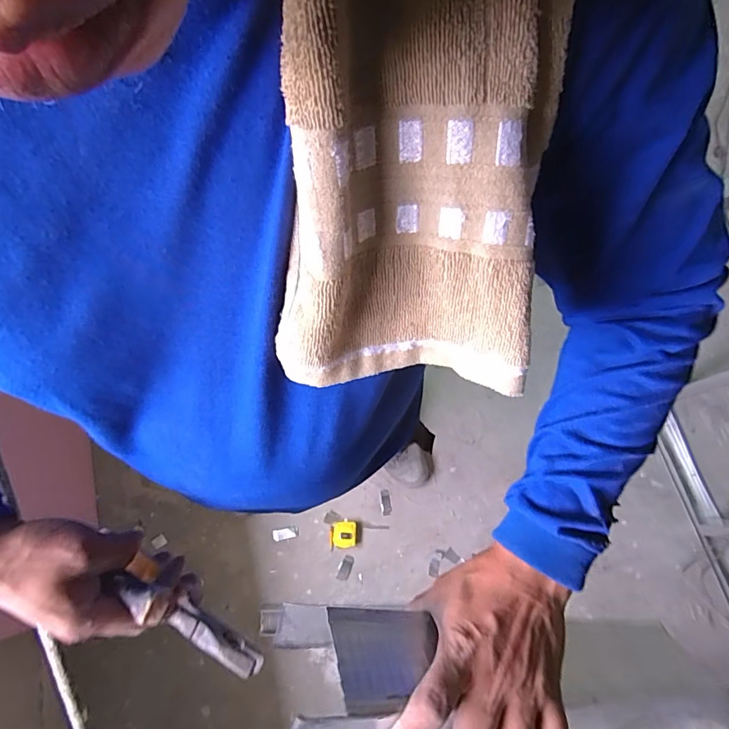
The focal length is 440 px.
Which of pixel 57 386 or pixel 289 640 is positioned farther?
pixel 289 640

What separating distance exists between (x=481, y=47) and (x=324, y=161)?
0.220ft

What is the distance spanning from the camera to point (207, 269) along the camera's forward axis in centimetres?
21.2

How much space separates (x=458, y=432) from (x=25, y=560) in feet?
4.081

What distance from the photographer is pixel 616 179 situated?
0.231 meters

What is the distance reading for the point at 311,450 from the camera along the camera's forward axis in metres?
0.316

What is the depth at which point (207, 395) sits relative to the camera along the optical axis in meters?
0.271

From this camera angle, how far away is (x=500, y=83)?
161mm

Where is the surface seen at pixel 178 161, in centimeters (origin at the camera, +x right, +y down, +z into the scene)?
(-7.4, -8.1, 17.6)

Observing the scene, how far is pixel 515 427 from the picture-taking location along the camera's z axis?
4.618 ft

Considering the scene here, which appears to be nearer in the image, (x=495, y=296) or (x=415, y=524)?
(x=495, y=296)

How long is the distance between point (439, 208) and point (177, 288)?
5.15 inches

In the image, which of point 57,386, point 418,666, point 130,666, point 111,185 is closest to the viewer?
point 111,185

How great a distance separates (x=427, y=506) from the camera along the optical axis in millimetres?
1345

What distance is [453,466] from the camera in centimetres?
138.4

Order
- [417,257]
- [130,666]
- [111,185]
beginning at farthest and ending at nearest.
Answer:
[130,666] > [417,257] > [111,185]

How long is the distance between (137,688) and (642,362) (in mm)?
1423

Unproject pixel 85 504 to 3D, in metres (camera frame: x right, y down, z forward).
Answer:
(-0.766, 0.384, 1.214)

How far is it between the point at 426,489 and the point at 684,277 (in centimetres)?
115.8

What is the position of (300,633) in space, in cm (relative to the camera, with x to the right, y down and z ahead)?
(-4.6, 19.6, 32.1)

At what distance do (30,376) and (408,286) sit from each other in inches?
7.97

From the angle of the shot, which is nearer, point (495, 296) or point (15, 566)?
point (495, 296)

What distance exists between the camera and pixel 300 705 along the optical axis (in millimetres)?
1151
